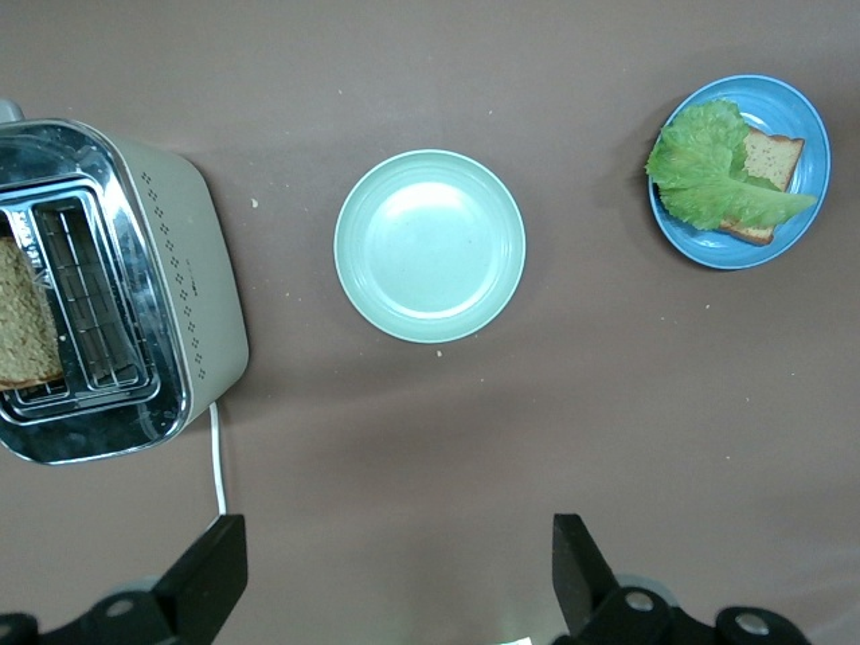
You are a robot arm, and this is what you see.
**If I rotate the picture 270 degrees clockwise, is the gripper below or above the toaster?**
above

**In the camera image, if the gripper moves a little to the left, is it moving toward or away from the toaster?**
toward

